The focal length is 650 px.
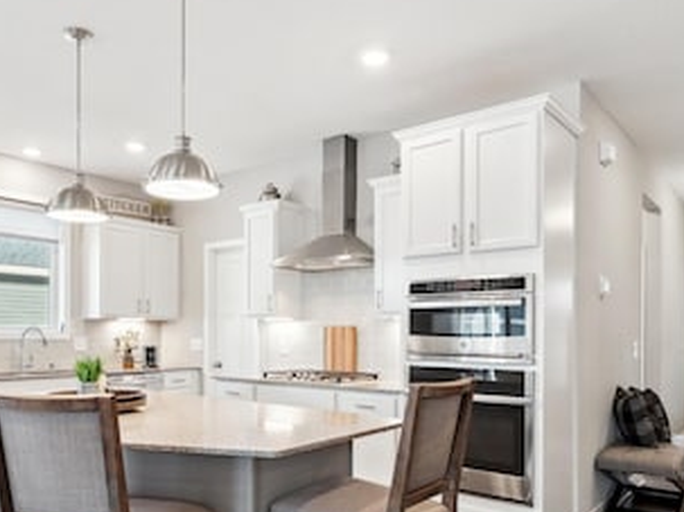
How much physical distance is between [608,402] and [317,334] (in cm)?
228

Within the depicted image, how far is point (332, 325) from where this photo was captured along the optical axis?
213 inches

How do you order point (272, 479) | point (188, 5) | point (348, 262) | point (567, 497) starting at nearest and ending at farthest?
point (272, 479) → point (188, 5) → point (567, 497) → point (348, 262)

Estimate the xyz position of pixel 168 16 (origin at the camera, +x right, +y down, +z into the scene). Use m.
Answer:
(-0.85, -1.14, 3.26)

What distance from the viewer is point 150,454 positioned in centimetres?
216

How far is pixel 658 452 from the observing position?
4.26 meters

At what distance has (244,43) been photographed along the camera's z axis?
3580mm

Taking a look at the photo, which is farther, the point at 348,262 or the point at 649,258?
the point at 649,258

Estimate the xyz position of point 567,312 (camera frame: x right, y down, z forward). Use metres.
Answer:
(1.27, 0.34, 3.88)

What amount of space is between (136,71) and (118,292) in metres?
2.55

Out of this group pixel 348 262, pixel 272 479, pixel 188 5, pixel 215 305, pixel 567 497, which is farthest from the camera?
pixel 215 305

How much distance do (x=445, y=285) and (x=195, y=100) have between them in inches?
79.7

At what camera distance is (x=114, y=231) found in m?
5.84

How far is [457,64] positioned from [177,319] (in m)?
3.82

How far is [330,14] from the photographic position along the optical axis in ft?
10.8

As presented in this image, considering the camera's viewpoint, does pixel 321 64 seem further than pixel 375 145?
No

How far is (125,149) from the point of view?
5430 mm

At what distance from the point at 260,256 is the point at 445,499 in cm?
351

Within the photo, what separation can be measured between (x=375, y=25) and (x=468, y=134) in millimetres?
822

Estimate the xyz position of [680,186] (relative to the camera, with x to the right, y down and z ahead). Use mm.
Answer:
(3346, -649, 7081)

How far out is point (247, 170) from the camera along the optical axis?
6.21 metres

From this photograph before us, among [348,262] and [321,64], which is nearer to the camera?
[321,64]

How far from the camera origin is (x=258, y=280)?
5457 millimetres
